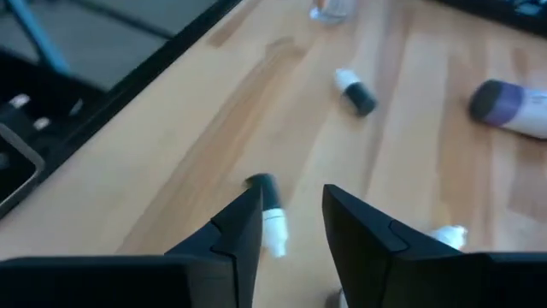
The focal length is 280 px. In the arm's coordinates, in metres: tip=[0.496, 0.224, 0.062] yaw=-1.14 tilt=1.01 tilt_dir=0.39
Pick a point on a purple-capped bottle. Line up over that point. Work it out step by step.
Purple-capped bottle: at (512, 107)
Spot straight below the gripper: (284, 246)
Offset right in the picture ≈ 0.185 m
Offset up in the picture ≈ 0.112 m
Picture right, in the arm's axes = (cos(yaw), sin(yaw)) = (cos(-1.14), sin(-1.14)) = (0.418, -0.909)
Picture up, in the arm's axes = (-sin(yaw), cos(yaw)) = (0.909, 0.418)
Move = offset right × picture right + offset up × picture up = 0.185 × (0.418, -0.909) + 0.112 × (0.909, 0.418) = (0.179, -0.121) m
New position = tip + move = (0.496, 0.224) + (0.179, -0.121) = (0.675, 0.103) m
Length of the move = √(0.179² + (-0.121)²) = 0.216 m
Lined up before the move (within 0.02 m)? 0.216 ≥ 0.02, so no
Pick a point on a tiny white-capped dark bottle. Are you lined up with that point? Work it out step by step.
Tiny white-capped dark bottle: at (271, 214)
Spot straight below the gripper: (284, 246)
Offset right in the picture ≈ -0.007 m
Offset up in the picture ≈ 0.015 m
Picture right, in the arm's axes = (cos(yaw), sin(yaw)) = (cos(-1.14), sin(-1.14)) = (0.418, -0.909)
Picture up, in the arm's axes = (-sin(yaw), cos(yaw)) = (0.909, 0.418)
Move = offset right × picture right + offset up × picture up = -0.007 × (0.418, -0.909) + 0.015 × (0.909, 0.418) = (0.011, 0.013) m
New position = tip + move = (0.496, 0.224) + (0.011, 0.013) = (0.507, 0.237) m
Length of the move = √(0.011² + 0.013²) = 0.017 m
Lined up (within 0.02 m)? 0.017 < 0.02, so yes
